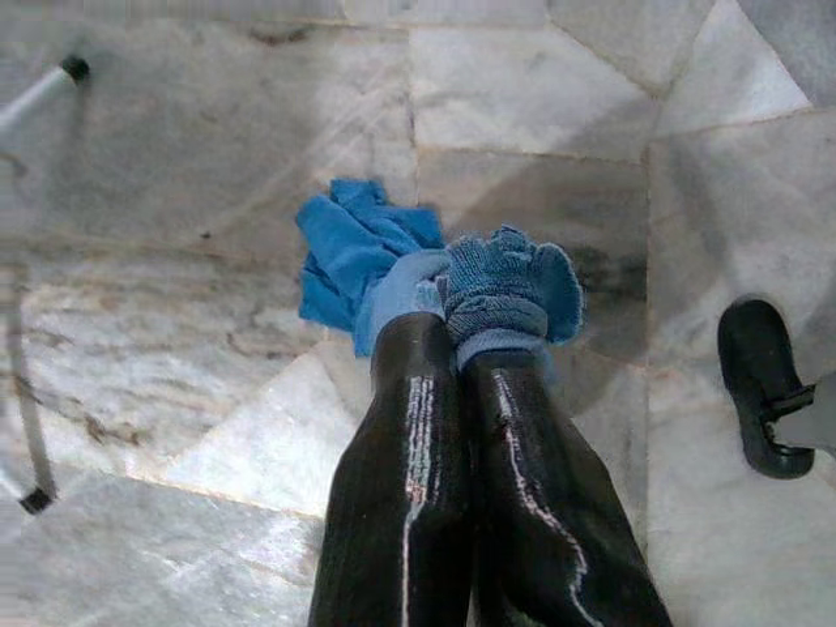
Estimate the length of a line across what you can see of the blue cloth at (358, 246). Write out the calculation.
True size ≈ 17.1 cm
Opposite edges: (309, 319), (388, 204)
Size in pixels = √((388 − 309)² + (319 − 204)²) = 140 px
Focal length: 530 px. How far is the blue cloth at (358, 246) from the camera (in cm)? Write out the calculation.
Distance from the camera = focal length × true size ÷ size in pixels = 530 × 17.1 ÷ 140 = 64.7 cm
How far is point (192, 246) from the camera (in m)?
0.69
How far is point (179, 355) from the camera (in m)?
0.69
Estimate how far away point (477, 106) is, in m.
0.64
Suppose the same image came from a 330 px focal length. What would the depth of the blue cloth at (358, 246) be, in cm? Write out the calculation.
Distance from the camera = focal length × true size ÷ size in pixels = 330 × 17.1 ÷ 140 = 40.3 cm
